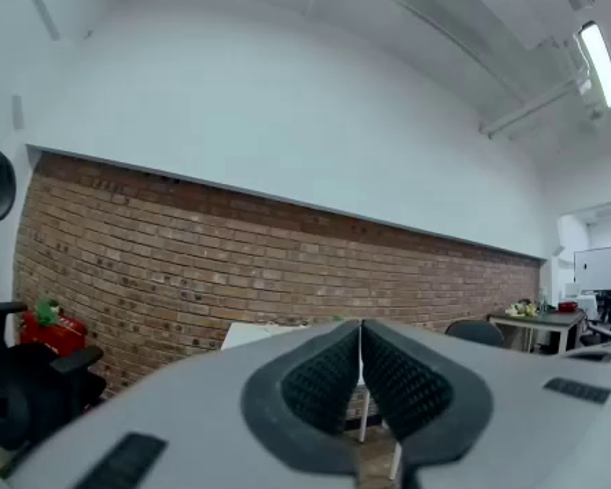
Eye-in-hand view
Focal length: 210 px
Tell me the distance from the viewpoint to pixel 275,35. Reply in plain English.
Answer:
Pixel 275,35 is at a depth of 110.4 cm.
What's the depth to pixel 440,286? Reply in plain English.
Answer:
From the lens, pixel 440,286 is about 136.1 cm away.
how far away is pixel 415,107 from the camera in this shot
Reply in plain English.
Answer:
Looking through the camera, pixel 415,107 is about 132.0 cm away.
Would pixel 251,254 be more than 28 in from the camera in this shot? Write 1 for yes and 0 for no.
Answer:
1
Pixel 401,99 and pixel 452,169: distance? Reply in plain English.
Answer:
The Euclidean distance from pixel 401,99 to pixel 452,169 measures 72.8 cm.
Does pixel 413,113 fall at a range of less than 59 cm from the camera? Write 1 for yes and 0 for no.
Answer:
0
